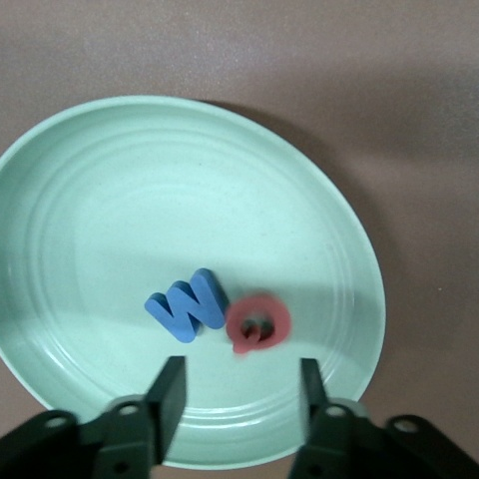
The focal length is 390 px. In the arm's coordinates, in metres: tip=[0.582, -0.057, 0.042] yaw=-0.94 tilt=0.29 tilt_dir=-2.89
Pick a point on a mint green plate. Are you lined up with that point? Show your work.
Mint green plate: at (127, 194)
Going straight down, the gripper lands at: (254, 337)
Error right in the image ~ -0.060 m
Error up in the image ~ 0.074 m
Image right, in the arm's axes = (cos(yaw), sin(yaw)) = (cos(-0.94), sin(-0.94)) = (0.590, -0.808)
Image up, in the arm's axes = (-sin(yaw), cos(yaw)) = (0.808, 0.590)
Move = error right * image right + error up * image up = -0.060 * (0.590, -0.808) + 0.074 * (0.808, 0.590) = (0.024, 0.092) m
New position = tip + move = (0.582, -0.057) + (0.024, 0.092) = (0.606, 0.035) m
Length of the move = sqrt(0.024**2 + 0.092**2) = 0.095 m
Lined up (within 0.02 m)? 0.095 >= 0.02, so no
